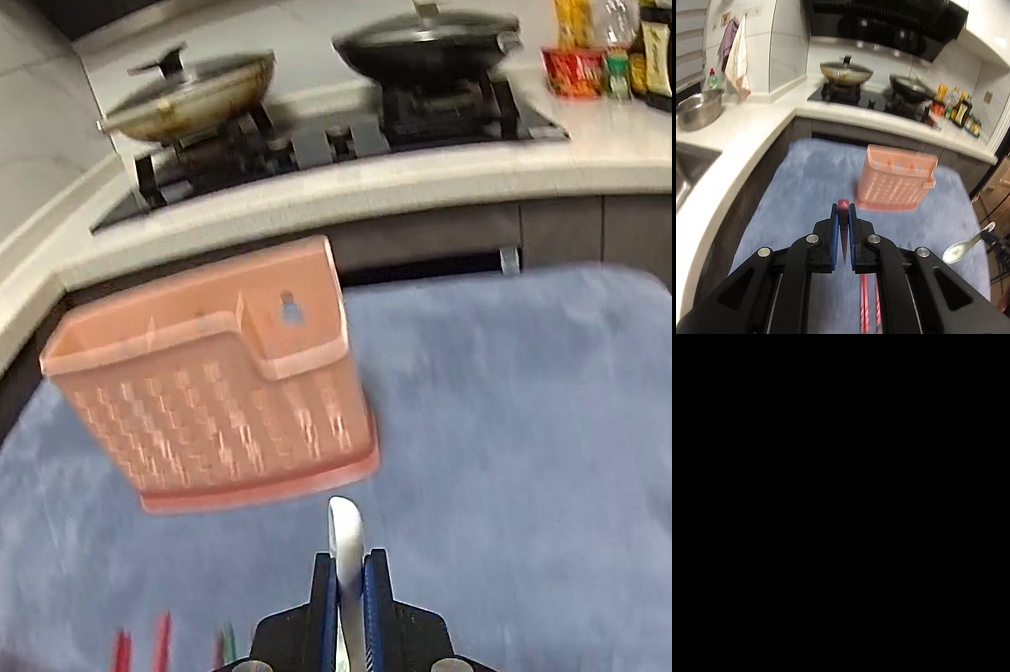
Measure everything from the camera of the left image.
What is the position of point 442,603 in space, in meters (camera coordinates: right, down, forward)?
(0.059, 0.146, 0.262)

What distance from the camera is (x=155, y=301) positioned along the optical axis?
0.33m

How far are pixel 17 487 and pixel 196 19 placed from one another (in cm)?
104.8

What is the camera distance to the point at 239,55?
0.86m

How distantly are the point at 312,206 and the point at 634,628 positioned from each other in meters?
0.58

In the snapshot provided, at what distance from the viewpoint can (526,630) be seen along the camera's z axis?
9.28 inches

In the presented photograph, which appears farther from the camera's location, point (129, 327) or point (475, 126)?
point (475, 126)

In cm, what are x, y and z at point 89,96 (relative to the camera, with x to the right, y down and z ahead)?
(-58.8, -61.0, 110.0)

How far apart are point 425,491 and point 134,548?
0.21 metres

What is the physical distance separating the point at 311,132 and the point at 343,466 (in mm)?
772

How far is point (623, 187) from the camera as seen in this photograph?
1.998 feet

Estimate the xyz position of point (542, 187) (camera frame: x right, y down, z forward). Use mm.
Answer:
(259, -200, 626)

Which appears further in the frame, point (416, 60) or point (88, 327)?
point (416, 60)

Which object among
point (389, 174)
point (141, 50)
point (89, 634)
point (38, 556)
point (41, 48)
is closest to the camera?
point (89, 634)

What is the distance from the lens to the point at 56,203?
93.8 centimetres

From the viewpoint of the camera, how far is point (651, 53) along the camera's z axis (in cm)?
75.2

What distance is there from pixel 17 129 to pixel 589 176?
0.98 metres

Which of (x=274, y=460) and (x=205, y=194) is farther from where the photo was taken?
(x=205, y=194)

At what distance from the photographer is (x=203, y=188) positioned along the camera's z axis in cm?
80.7

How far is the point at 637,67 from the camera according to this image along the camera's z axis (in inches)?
32.52

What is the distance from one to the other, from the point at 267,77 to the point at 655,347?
0.77 metres

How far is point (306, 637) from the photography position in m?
0.08

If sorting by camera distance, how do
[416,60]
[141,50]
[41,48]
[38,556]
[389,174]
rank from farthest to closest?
[141,50] > [41,48] > [416,60] > [389,174] > [38,556]
